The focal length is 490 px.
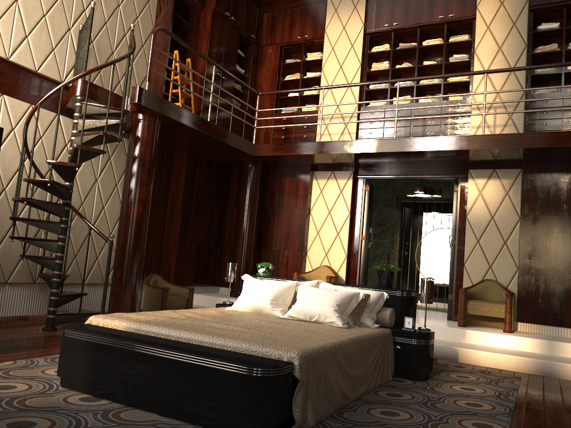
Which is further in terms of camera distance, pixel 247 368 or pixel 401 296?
pixel 401 296

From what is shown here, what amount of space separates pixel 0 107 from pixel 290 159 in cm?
341

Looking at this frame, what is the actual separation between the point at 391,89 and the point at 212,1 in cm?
275

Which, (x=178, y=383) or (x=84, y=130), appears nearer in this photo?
(x=178, y=383)

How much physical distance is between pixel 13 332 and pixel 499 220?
5218 millimetres

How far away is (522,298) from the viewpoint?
555cm

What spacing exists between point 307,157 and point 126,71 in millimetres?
2570

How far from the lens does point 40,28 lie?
4964 mm

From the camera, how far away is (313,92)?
7.39 metres

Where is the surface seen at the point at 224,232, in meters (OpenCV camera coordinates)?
(-0.92, 0.27, 7.49)

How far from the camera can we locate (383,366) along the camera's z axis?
3.50m

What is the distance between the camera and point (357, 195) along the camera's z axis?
684cm

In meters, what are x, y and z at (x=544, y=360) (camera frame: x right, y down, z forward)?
(2.31, 1.31, 4.41)

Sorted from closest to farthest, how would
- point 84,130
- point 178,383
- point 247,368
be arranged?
point 247,368, point 178,383, point 84,130

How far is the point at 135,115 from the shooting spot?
5072 millimetres

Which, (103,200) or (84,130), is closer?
(84,130)

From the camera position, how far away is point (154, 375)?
241 centimetres

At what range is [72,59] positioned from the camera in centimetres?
531

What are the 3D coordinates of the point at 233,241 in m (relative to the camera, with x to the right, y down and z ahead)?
(-0.78, 0.40, 7.40)

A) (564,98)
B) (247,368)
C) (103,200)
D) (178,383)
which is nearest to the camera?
(247,368)

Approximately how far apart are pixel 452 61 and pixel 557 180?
209cm

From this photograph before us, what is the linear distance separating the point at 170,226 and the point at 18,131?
2338mm

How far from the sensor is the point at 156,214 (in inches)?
257
